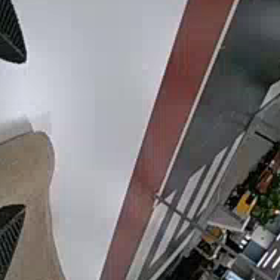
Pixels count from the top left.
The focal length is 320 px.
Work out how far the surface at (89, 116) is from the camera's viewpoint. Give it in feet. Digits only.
1.4

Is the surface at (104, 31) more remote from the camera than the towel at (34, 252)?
no

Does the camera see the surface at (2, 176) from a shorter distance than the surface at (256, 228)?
yes

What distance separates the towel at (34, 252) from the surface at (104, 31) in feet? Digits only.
1.1

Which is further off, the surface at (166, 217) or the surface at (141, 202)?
surface at (166, 217)

